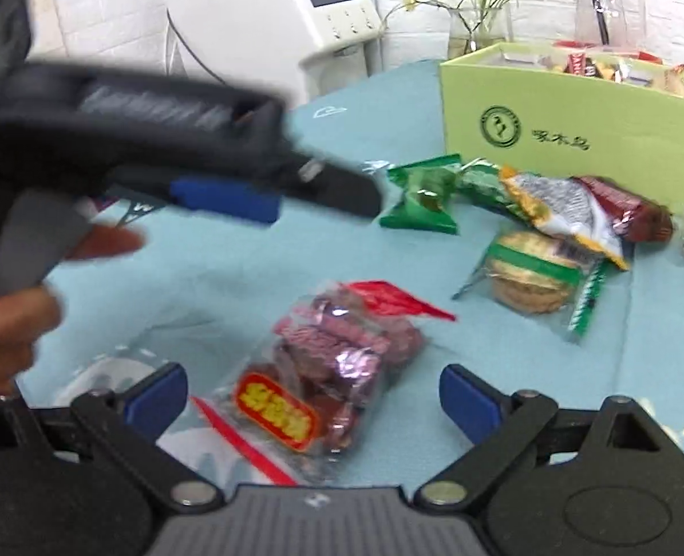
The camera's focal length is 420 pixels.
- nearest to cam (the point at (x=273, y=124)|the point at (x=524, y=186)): the point at (x=273, y=124)
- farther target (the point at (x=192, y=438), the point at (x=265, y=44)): the point at (x=265, y=44)
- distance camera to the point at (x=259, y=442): 160 millimeters
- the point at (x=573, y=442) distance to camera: 82 millimeters
